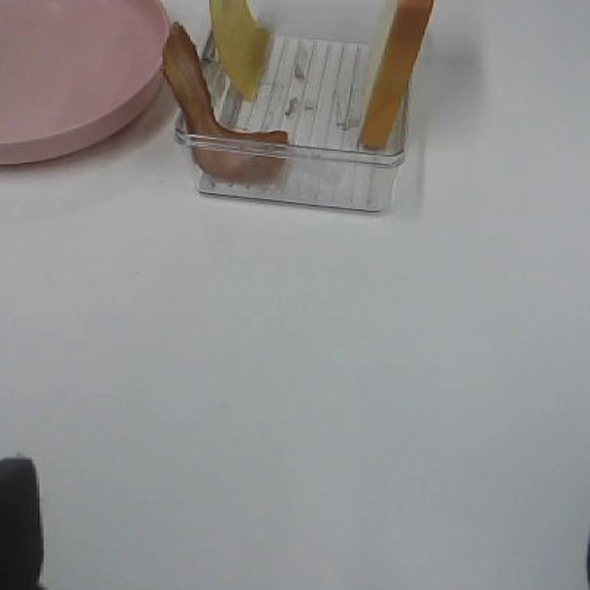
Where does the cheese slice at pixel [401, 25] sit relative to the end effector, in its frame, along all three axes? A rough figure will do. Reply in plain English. Head 2 in right, 3 in up and 13 in forward.
